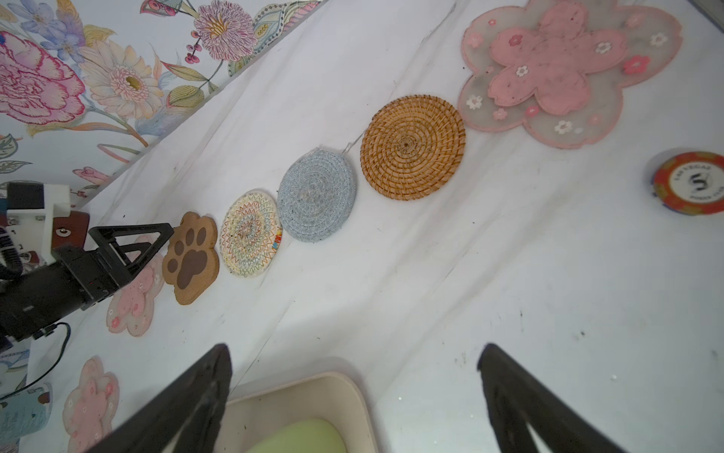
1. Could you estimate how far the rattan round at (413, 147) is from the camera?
about 258 mm
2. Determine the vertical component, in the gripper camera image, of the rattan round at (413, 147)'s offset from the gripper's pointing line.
up by 28 mm
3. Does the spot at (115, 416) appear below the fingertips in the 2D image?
yes
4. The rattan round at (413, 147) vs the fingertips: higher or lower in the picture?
higher
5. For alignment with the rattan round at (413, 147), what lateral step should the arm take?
right by 65 mm
